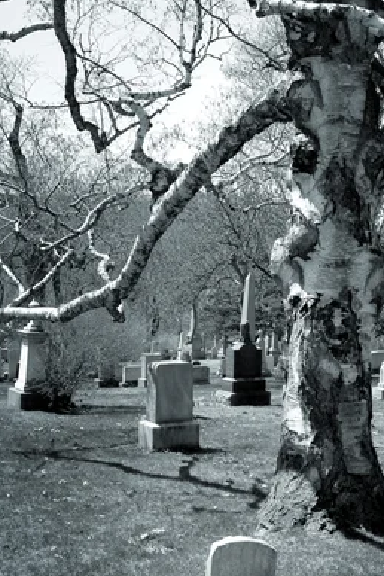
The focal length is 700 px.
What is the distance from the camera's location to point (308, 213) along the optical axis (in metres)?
6.26

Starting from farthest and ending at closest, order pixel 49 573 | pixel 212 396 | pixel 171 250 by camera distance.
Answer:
1. pixel 171 250
2. pixel 212 396
3. pixel 49 573

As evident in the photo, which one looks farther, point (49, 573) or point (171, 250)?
point (171, 250)

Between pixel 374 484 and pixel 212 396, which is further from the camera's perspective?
pixel 212 396

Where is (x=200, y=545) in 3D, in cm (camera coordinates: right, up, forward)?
(7, -224, 619)

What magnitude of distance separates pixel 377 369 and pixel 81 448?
1689 centimetres

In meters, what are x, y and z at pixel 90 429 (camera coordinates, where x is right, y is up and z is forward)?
(-1.76, -2.44, 12.26)

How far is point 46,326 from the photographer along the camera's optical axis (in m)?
17.6

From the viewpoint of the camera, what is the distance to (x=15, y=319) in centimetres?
774

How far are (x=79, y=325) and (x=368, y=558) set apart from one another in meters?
19.3

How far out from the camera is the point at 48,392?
14593mm

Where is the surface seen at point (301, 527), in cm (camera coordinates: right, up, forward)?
(93, -203, 601)

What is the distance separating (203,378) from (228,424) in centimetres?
997

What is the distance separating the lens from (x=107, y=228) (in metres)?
22.6

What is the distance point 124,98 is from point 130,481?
15.6 ft

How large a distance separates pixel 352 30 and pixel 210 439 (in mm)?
7076

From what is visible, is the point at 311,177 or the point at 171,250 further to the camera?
the point at 171,250

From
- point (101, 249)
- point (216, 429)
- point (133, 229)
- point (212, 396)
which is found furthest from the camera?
point (133, 229)

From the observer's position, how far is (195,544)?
246 inches

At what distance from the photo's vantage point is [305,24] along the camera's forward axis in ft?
19.2

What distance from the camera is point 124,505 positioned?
7436 millimetres

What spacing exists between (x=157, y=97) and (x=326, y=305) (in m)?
4.72

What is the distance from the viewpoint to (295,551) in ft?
18.6
